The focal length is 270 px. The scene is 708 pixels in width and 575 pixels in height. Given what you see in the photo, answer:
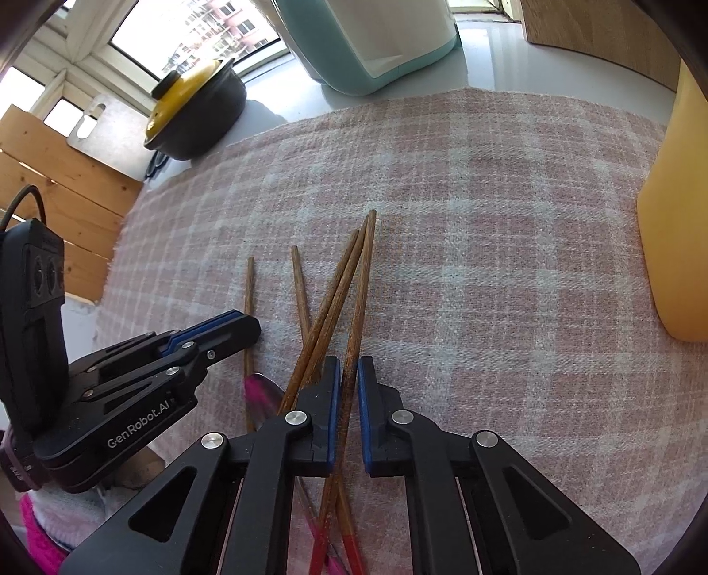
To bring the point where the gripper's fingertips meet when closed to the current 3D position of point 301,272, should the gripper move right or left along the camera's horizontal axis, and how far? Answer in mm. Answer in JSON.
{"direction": "left", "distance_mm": 30}

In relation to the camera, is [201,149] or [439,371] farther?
[201,149]

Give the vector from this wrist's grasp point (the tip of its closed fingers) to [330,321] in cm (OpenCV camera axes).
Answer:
(-1.0, -2.3, 0.8)

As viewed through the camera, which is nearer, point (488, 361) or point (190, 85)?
point (488, 361)

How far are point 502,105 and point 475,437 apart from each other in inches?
7.87

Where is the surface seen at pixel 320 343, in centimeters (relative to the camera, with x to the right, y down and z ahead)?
(-1.5, 2.5, 13.5)

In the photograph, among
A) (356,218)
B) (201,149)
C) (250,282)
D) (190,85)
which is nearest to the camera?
(356,218)

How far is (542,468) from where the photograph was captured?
8.1cm

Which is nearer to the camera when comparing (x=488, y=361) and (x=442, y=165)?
(x=488, y=361)

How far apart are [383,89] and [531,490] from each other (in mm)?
266

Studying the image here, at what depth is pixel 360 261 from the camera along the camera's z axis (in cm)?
14.4

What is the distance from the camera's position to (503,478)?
4.9 centimetres

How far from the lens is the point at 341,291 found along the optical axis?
0.460 feet

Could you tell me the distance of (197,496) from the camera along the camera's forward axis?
43mm

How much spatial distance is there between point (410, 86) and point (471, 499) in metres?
0.260

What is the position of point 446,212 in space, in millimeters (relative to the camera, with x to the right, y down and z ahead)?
(52, -44, 134)

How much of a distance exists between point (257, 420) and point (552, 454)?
15.0 centimetres

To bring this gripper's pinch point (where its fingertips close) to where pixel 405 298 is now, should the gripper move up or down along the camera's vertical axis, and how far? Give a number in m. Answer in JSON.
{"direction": "up", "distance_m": 0.034}

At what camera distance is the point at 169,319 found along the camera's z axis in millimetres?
219

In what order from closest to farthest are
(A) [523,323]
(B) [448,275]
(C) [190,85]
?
(A) [523,323], (B) [448,275], (C) [190,85]

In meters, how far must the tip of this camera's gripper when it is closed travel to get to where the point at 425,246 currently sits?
0.072

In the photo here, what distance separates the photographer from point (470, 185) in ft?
0.432

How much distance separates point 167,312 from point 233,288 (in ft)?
0.335

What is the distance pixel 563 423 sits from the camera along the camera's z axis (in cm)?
8.4

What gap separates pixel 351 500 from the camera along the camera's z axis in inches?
4.47

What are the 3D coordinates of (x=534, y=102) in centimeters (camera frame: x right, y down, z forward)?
(13.3, -13.7, 12.3)

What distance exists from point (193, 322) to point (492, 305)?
215 mm
